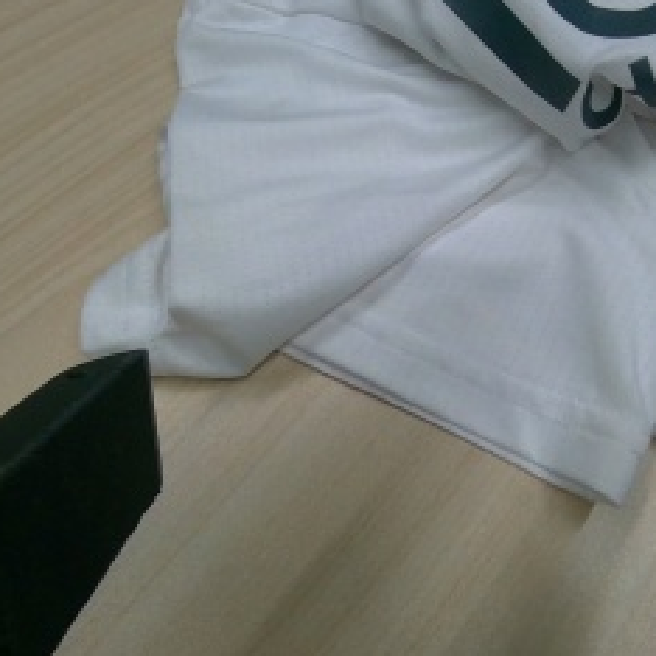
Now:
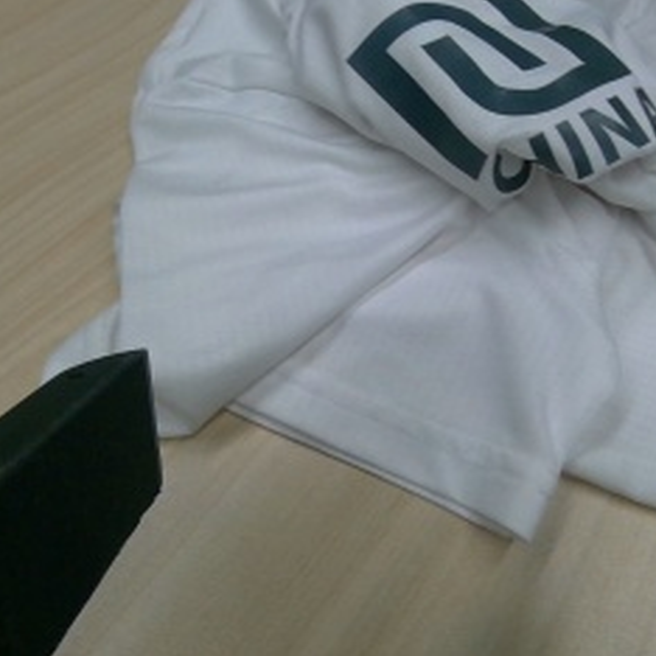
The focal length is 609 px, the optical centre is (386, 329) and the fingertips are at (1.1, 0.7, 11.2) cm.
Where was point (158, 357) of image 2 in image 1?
[211, 290]
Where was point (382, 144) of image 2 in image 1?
[454, 74]
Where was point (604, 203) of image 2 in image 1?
out of view
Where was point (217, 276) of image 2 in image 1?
[273, 206]
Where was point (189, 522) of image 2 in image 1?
[239, 471]
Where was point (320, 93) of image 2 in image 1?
[387, 16]
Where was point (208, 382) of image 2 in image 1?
[264, 319]
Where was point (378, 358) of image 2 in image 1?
[449, 303]
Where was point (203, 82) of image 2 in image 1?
[255, 4]
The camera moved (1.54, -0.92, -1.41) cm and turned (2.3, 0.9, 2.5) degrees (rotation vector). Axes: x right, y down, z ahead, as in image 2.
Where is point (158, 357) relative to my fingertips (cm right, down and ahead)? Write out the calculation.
Match in image 1: (211, 290)
Lens distortion: small
Corrected for the turn = (211, 290) rotated by (-2.3, -0.9, -2.5) degrees = (200, 322)
Shift in x = 200 - 158 = 42 px
Pixels from centre = 200 - 386 = -186 px
Depth = (focal length * move right - pixels from centre * move ahead) / shift = (609 * 1.54 - (-186) * (-1.41)) / 42 = (937.86 - 262.26) / 42 = 675.6 / 42 = 16.1 cm
Right of the camera = (x - centre x) * depth / focal length = (158 - 386) * 16.1 / 609 = -6.0 cm
Down from the camera = (y - centre y) * depth / focal length = (357 - 329) * 16.1 / 609 = 0.7 cm
Offset = (right, down, depth) - fingertips = (-6.0, 0.7, 16.1) - (1.1, 0.7, 11.2) = (-7.1, 0.0, 4.9) cm
Between the fingers? no
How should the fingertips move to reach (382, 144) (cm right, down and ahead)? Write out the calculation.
Match in image 1: (454, 74)
Lens distortion: small
Corrected for the turn = (454, 74) rotated by (-2.3, -0.9, -2.5) degrees = (433, 100)
Shift in x = 433 - 382 = 51 px
Pixels from centre = 433 - 386 = 47 px
Depth = (focal length * move right - pixels from centre * move ahead) / shift = (609 * 1.54 - 47 * (-1.41)) / 51 = (937.86 - (-66.27)) / 51 = 1004.13 / 51 = 19.7 cm
Right of the camera = (x - centre x) * depth / focal length = (382 - 386) * 19.7 / 609 = -0.1 cm
Down from the camera = (y - centre y) * depth / focal length = (144 - 329) * 19.7 / 609 = -6.0 cm
Offset = (right, down, depth) - fingertips = (-0.1, -6.0, 19.7) - (1.1, 0.7, 11.2) = (-1.2, -6.7, 8.5) cm
Between the fingers? no
